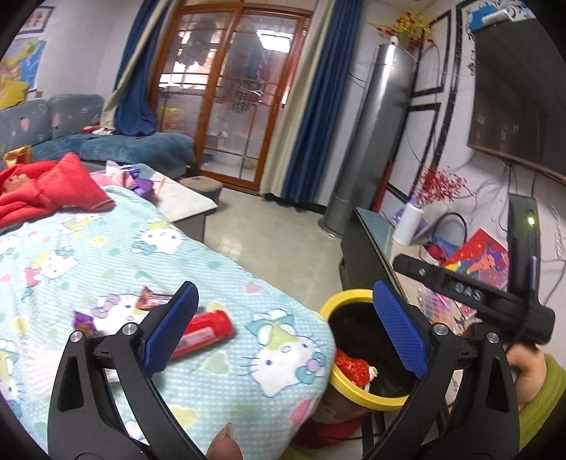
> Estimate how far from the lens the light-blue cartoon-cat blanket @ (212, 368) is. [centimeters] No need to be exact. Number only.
18
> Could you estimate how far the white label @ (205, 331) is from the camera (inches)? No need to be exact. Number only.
8
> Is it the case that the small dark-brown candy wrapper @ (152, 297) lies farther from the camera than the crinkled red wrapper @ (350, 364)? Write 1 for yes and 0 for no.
0
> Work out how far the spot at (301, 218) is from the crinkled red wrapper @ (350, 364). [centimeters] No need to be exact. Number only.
164
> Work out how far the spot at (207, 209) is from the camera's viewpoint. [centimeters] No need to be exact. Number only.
81
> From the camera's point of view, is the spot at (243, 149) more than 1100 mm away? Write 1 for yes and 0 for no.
1
